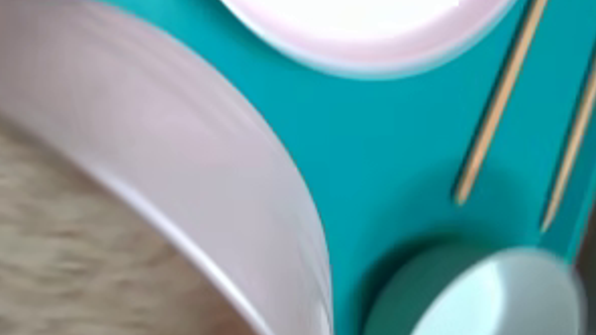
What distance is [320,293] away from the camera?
0.10m

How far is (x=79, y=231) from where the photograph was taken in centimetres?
10.9

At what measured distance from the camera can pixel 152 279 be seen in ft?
0.36

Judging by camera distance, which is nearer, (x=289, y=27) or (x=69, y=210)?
(x=69, y=210)

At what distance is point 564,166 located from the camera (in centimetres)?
36.2

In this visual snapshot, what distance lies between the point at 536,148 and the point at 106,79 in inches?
12.39

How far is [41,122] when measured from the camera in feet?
0.22

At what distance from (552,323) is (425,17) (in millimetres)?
180

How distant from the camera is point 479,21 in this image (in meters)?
0.29

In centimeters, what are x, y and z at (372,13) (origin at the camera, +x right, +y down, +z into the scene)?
(3.2, -6.6, 28.1)

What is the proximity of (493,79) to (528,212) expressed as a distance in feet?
0.28

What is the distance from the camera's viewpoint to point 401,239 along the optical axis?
1.072 ft

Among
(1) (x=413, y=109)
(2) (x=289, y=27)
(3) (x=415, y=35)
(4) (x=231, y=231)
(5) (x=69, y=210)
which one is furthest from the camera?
(1) (x=413, y=109)

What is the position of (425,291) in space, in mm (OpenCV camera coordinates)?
(59, 57, 297)

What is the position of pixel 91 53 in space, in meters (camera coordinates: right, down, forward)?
(-0.025, -0.014, 0.083)

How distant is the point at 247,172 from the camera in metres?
0.09

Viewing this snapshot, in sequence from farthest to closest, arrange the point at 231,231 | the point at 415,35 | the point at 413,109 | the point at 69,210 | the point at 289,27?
the point at 413,109, the point at 415,35, the point at 289,27, the point at 69,210, the point at 231,231

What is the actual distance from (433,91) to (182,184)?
0.26m

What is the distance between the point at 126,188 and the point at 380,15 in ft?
0.77

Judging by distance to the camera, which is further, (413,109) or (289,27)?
(413,109)

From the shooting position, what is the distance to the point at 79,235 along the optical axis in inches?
4.31
